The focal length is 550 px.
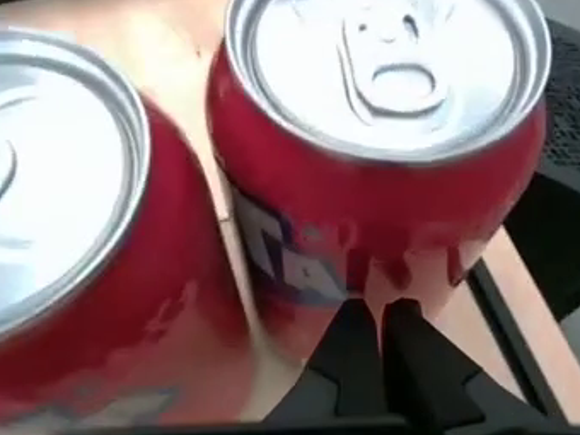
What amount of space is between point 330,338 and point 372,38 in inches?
2.00

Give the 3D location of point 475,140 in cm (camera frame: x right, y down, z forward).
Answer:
(2.9, -1.2, 8.4)

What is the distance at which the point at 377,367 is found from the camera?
75 mm

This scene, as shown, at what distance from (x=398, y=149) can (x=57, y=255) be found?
52mm

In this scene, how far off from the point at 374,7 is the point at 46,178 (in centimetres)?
6.1

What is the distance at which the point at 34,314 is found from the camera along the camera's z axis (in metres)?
0.07

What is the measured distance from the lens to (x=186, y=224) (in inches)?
3.79

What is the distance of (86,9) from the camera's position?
0.34 meters

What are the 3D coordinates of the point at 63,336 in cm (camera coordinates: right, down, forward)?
(-3.2, 1.7, 8.0)

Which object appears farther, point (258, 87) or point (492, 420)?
point (258, 87)

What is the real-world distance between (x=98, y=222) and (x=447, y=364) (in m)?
0.05

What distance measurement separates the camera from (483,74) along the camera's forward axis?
91 millimetres

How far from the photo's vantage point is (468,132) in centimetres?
8.6

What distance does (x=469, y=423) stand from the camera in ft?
0.20

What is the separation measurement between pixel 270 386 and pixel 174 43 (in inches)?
8.34

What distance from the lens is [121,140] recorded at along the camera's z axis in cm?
8.7

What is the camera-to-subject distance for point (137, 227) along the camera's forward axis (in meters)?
0.09

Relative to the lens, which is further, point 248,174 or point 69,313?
point 248,174

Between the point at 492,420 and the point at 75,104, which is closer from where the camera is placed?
the point at 492,420

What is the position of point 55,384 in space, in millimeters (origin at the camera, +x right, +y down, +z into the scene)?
(-34, 25, 83)
